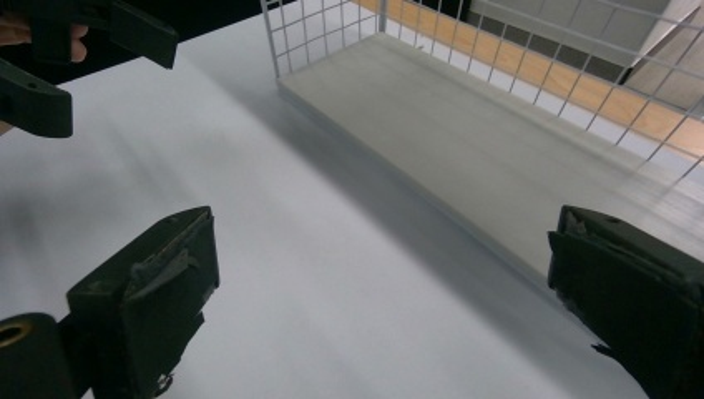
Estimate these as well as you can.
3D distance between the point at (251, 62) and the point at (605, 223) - 42.1cm
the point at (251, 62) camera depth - 42.4cm
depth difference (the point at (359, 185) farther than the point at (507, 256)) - 5.6cm
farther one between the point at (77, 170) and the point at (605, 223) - the point at (77, 170)
